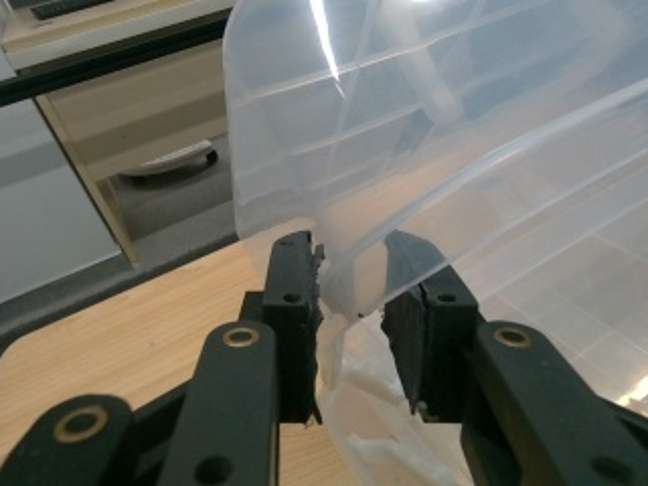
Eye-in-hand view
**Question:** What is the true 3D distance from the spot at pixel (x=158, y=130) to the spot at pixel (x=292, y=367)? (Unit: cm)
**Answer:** 140.7

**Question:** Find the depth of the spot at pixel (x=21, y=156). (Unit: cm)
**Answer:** 114.8

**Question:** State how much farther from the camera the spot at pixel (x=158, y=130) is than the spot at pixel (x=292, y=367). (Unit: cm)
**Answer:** 125.8

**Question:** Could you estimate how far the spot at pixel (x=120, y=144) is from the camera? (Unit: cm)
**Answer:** 129.7

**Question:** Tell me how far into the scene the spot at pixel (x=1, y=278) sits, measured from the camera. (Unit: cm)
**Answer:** 127.7

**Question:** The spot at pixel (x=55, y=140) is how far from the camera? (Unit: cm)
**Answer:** 117.6

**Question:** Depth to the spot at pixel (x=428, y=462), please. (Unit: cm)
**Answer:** 29.3

